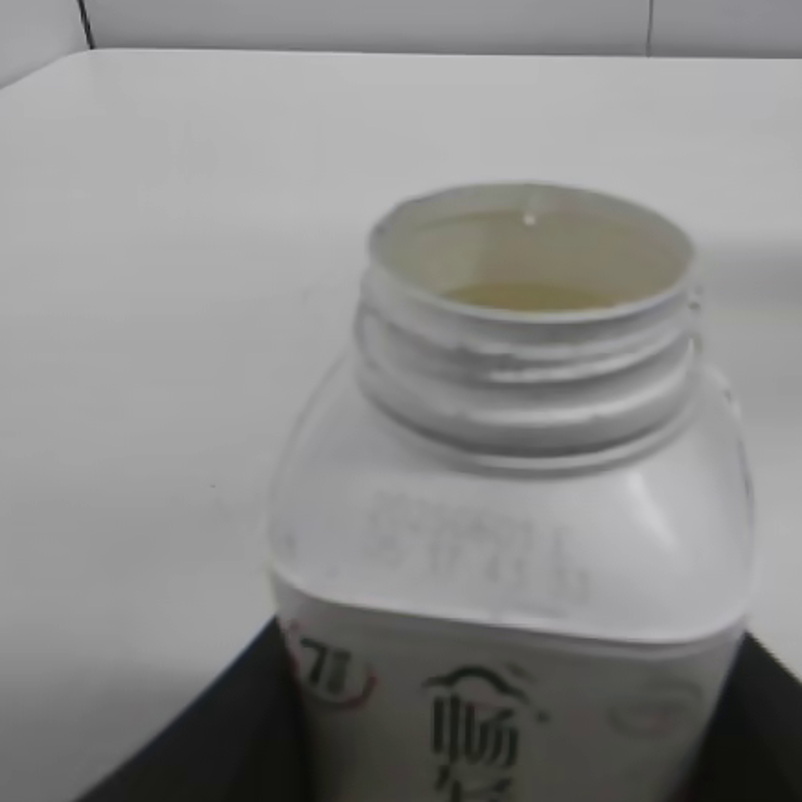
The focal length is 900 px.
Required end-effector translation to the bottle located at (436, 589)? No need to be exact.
1cm left, then 3cm up, then 2cm back.

